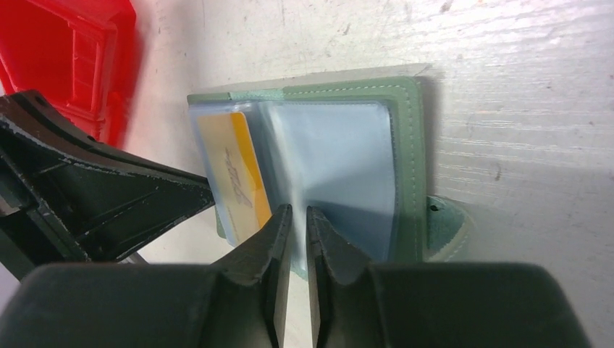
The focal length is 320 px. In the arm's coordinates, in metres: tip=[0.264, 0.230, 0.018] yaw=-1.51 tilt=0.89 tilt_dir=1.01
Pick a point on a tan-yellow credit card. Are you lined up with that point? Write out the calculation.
Tan-yellow credit card: pixel (242, 202)
Where the gripper would land if lowered vertically: (302, 209)
Gap right in the image ~ -0.044 m
Gap up in the image ~ -0.010 m, after correcting for the viewing angle (in raw pixels, the point is above the landing spot)
Image right, in the arm's axes = (cos(yaw), sin(yaw)) = (cos(-1.51), sin(-1.51)) = (0.061, -0.998)
Image up, in the arm's axes = (-sin(yaw), cos(yaw)) = (0.998, 0.061)
Move = gap right * image right + gap up * image up = -0.044 * (0.061, -0.998) + (-0.010) * (0.998, 0.061) = (-0.013, 0.043) m
Goal = tip + move = (0.264, 0.230) + (-0.013, 0.043) = (0.251, 0.273) m
Length of the move = sqrt((-0.013)**2 + 0.043**2) = 0.045 m
Lined up (within 0.02 m)? 0.045 >= 0.02, so no
